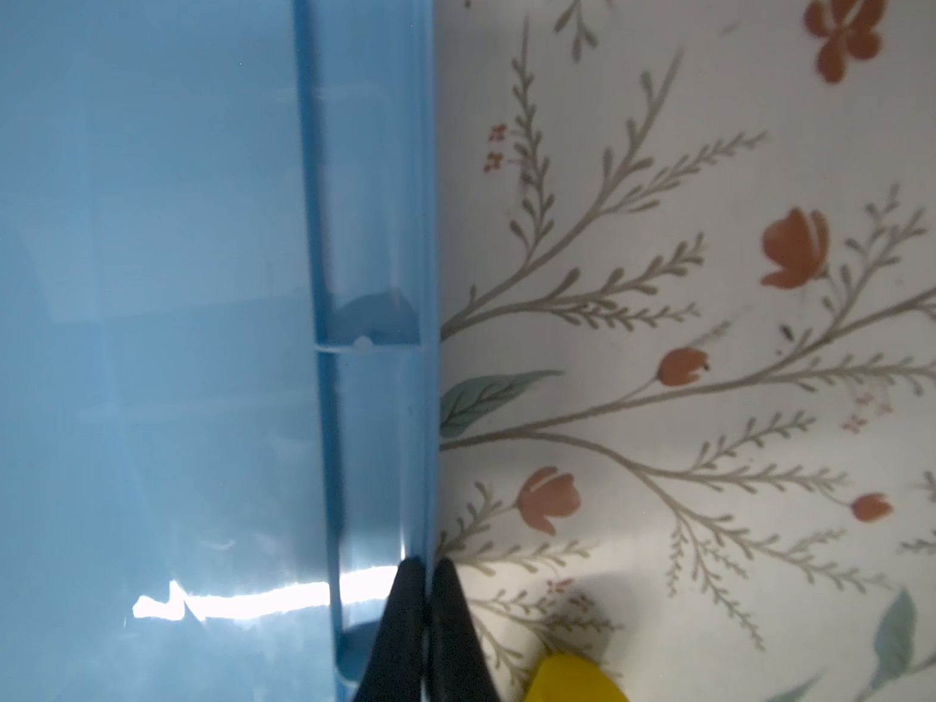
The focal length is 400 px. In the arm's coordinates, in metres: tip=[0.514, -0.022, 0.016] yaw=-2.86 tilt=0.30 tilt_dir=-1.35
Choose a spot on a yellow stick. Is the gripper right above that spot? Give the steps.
Yellow stick: pixel (577, 692)
Where the gripper would land: (423, 565)
Gap right in the image: about 0.036 m
Gap up in the image: about -0.024 m
Image right, in the arm's axes = (cos(yaw), sin(yaw)) = (cos(-2.86), sin(-2.86)) = (-0.961, -0.278)
Image up, in the arm's axes = (-sin(yaw), cos(yaw)) = (0.278, -0.961)
Move = gap right * image right + gap up * image up = 0.036 * (-0.961, -0.278) + (-0.024) * (0.278, -0.961) = (-0.041, 0.013) m
Target = tip + move = (0.514, -0.022) + (-0.041, 0.013) = (0.473, -0.009) m
Length of the move = sqrt((-0.041)^2 + 0.013^2) = 0.043 m
Lined up (within 0.02 m)? 0.043 >= 0.02, so no
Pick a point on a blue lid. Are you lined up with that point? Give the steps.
Blue lid: pixel (91, 312)
Where the gripper would land: (423, 565)
Gap right in the image: about -0.069 m
Gap up in the image: about 0.059 m
Image right, in the arm's axes = (cos(yaw), sin(yaw)) = (cos(-2.86), sin(-2.86)) = (-0.961, -0.278)
Image up, in the arm's axes = (-sin(yaw), cos(yaw)) = (0.278, -0.961)
Move = gap right * image right + gap up * image up = -0.069 * (-0.961, -0.278) + 0.059 * (0.278, -0.961) = (0.083, -0.038) m
Target = tip + move = (0.514, -0.022) + (0.083, -0.038) = (0.597, -0.060) m
Length of the move = sqrt(0.083^2 + (-0.038)^2) = 0.091 m
Lined up (within 0.02 m)? 0.091 >= 0.02, so no
